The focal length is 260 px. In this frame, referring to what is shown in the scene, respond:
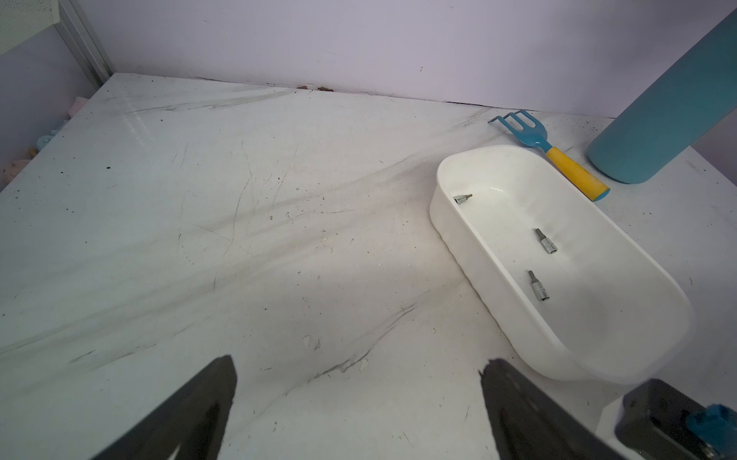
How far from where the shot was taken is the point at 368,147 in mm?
405

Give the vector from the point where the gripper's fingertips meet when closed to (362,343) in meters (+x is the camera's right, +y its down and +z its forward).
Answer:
(0.000, 0.052, 0.148)

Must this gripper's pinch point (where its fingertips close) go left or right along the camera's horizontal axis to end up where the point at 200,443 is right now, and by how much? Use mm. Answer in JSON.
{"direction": "left", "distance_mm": 50}

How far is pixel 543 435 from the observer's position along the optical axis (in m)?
0.067

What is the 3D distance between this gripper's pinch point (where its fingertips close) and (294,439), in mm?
154

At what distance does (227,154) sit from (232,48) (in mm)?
197

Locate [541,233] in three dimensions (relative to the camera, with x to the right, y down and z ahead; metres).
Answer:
(0.233, 0.009, 0.336)

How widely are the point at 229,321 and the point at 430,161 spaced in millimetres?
333

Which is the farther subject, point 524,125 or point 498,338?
point 524,125

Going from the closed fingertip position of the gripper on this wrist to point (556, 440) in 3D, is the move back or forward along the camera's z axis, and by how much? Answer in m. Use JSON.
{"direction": "back", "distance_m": 0.032}

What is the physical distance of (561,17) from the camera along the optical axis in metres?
0.413

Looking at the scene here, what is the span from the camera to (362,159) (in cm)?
38.8

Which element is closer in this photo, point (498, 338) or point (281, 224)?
point (498, 338)

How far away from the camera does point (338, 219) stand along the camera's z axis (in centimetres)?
32.1

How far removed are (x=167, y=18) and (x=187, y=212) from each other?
31.5 cm

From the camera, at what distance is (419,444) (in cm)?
20.5

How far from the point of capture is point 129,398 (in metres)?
0.200

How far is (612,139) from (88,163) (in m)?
0.754

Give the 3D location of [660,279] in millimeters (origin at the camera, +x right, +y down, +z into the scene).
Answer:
(289, 48, 250)

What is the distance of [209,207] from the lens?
1.012 ft

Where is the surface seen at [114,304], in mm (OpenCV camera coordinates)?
(-227, 67, 236)

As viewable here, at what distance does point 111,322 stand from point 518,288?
0.354 m

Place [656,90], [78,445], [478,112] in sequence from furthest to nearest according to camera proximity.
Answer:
1. [478,112]
2. [656,90]
3. [78,445]

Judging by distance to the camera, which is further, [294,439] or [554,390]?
[554,390]

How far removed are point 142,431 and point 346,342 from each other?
0.191 metres

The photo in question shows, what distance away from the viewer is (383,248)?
11.97 inches

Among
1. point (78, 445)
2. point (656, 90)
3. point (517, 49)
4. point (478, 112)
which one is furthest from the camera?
point (478, 112)
